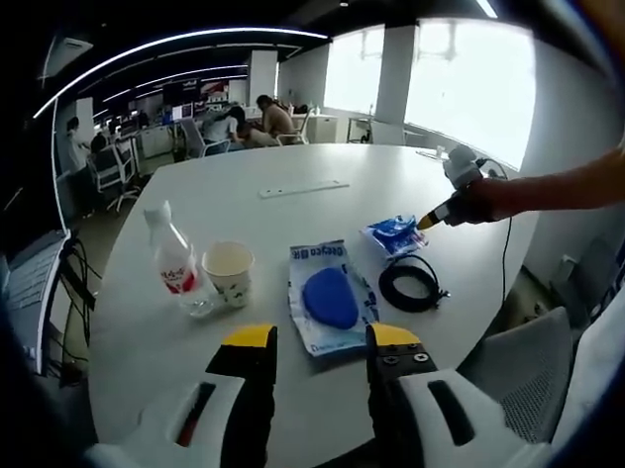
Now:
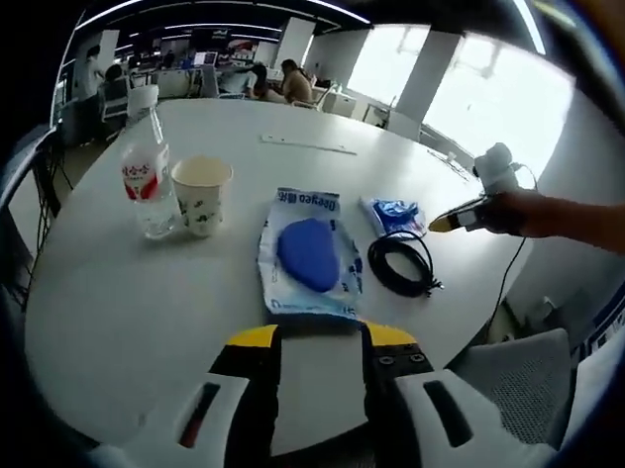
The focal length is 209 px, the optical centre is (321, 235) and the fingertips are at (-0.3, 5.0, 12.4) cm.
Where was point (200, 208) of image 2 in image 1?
[235, 288]
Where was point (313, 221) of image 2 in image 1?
[327, 270]
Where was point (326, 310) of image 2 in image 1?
[353, 343]
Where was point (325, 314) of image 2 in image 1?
[353, 347]
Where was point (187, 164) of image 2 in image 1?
[212, 253]
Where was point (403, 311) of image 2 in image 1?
[416, 325]
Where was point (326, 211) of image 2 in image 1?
[336, 257]
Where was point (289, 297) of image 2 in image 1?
[323, 340]
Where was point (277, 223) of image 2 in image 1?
[298, 280]
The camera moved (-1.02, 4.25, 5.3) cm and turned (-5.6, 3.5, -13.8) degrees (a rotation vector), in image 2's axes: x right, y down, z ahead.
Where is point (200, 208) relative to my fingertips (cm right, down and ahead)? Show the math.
Match in image 1: (235, 288)
Lens distortion: too large to triangulate
Estimated depth ≈ 19.1 cm
Right of the camera ≈ -12.7 cm
Down from the camera ≈ -2.8 cm
Offset = (right, down, depth) − fingertips = (-12.7, -2.8, 19.1) − (-0.3, 5.0, 12.4) = (-12.4, -7.8, 6.7) cm
If I closed now, would that point be between the fingertips? no
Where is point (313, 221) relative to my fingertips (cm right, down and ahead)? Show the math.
Match in image 1: (327, 270)
Lens distortion: small
With the camera's turn undone = (327, 270) rotated by (5.6, -3.5, 13.8) degrees = (308, 248)
Parallax in y = 248 − 221 = 27 px
Pixels from centre = 248 − 235 = 13 px
Depth = (focal length × move down − pixels from centre × move ahead) ÷ parallax = (209 × 4.25 − 13 × 5.3) ÷ 27 = (888.25 − 68.9) ÷ 27 = 819.35 ÷ 27 = 30.3 cm
Right of the camera = (x − centre x) × depth ÷ focal length = (313 − 321) × 30.3 ÷ 209 = -1.2 cm
Down from the camera = (y − centre y) × depth ÷ focal length = (221 − 235) × 30.3 ÷ 209 = -2.0 cm
Offset = (right, down, depth) − fingertips = (-1.2, -2.0, 30.3) − (-0.3, 5.0, 12.4) = (-0.9, -7.0, 17.9) cm
If I closed now, would that point be between the fingertips? no
